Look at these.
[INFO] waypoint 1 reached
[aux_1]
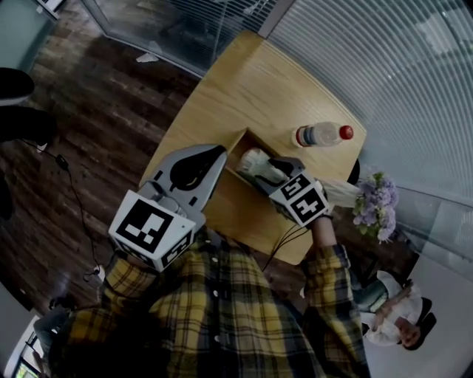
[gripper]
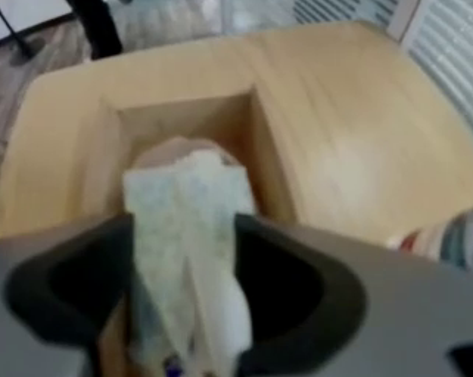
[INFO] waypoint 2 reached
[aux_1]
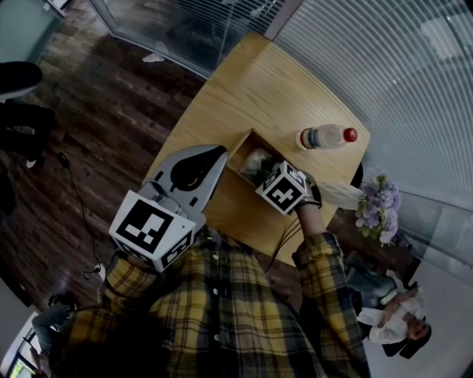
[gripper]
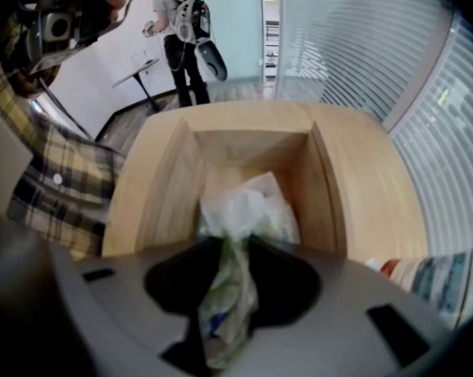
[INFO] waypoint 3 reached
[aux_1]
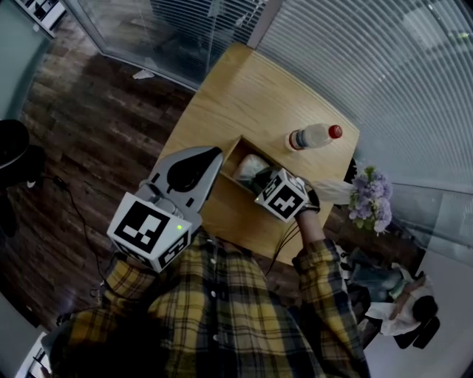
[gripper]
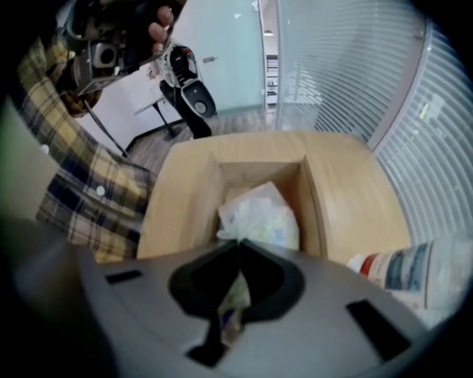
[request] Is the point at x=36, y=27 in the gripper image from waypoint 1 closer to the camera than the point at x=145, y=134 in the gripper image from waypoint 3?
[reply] yep
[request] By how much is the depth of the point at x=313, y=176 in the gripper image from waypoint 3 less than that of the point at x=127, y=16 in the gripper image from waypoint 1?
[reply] 1.448 m
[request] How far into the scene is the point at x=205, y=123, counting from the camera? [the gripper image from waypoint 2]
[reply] around 0.205 m
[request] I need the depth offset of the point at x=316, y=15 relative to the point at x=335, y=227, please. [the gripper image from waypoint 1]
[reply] around 0.263 m
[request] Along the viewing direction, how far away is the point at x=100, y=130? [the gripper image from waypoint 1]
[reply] around 0.134 m
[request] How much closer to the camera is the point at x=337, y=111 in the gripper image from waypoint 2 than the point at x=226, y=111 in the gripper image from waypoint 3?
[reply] 1.955 m
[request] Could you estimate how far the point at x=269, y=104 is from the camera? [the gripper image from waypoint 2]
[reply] around 0.216 m
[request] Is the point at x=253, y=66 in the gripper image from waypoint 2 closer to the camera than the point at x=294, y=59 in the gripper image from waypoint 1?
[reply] nope
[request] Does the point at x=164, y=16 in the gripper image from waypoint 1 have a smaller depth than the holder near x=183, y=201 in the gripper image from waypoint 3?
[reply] nope
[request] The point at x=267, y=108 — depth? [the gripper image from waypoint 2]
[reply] around 0.210 m
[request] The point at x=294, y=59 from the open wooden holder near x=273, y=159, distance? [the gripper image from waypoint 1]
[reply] around 0.209 m
